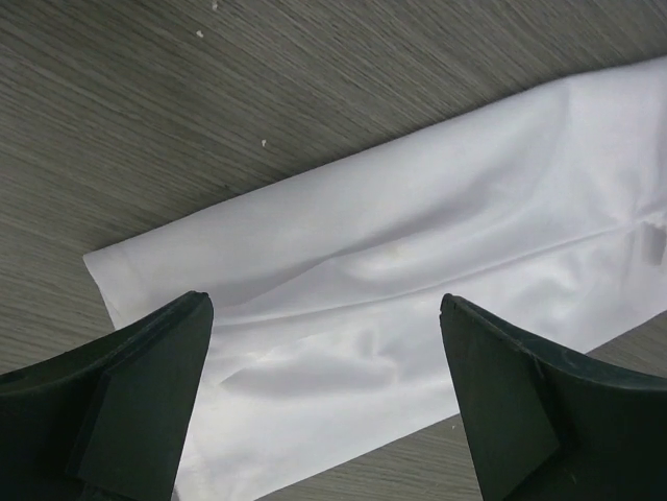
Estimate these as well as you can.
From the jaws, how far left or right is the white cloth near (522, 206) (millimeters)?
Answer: In the left-right direction, the white cloth near (522, 206) is displaced from the claw by 130 mm right.
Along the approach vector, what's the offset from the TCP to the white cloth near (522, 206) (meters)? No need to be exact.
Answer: The fingertips would draw level with the white cloth near (522, 206) after a forward move of 0.12 m.
